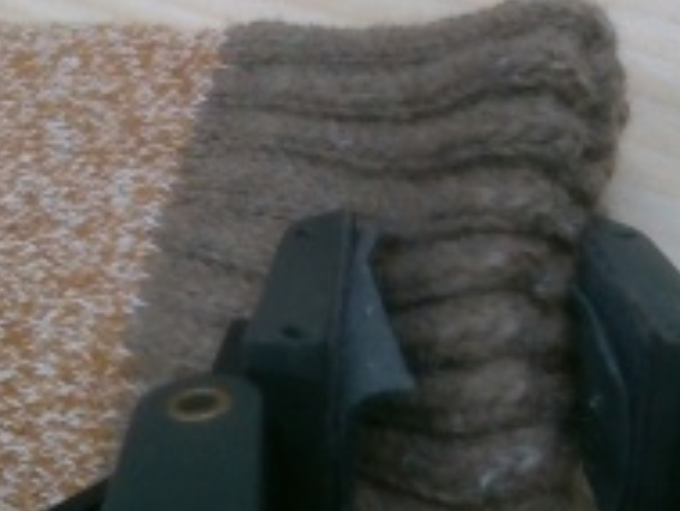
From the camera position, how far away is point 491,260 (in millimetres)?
88

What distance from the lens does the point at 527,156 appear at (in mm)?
89

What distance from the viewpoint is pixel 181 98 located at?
144 millimetres

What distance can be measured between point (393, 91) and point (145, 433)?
0.060 m

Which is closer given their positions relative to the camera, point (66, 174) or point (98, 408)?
point (98, 408)

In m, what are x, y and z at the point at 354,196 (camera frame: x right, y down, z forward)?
(0.002, -0.008, 0.107)

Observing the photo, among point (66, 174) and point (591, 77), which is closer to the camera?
point (591, 77)

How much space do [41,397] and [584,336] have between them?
0.261 feet

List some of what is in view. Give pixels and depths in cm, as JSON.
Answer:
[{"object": "bunched ribbed cuff", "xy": [437, 131], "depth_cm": 9.7}]

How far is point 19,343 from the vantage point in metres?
0.125

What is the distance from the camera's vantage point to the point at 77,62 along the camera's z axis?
6.08 inches

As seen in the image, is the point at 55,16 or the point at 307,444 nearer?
the point at 307,444

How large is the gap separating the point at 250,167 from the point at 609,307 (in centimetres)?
6.4

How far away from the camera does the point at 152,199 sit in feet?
0.440

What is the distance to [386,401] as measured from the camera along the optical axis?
9.0 cm

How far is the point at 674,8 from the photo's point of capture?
0.460ft

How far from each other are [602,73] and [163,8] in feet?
0.338

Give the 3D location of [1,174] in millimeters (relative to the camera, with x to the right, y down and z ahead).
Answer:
(-61, -15, 144)
